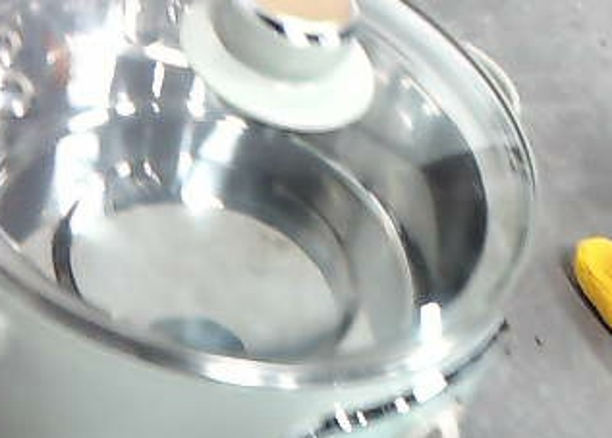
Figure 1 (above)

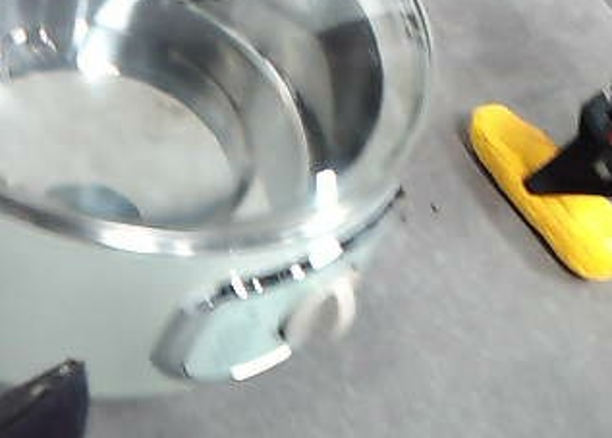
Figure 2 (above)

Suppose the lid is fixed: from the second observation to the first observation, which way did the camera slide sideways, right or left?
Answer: left
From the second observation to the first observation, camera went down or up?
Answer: up
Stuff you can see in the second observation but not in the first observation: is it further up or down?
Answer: down
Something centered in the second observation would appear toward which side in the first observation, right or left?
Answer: right
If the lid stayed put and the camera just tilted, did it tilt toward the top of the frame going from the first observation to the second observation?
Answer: no
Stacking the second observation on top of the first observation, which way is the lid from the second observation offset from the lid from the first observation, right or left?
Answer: left
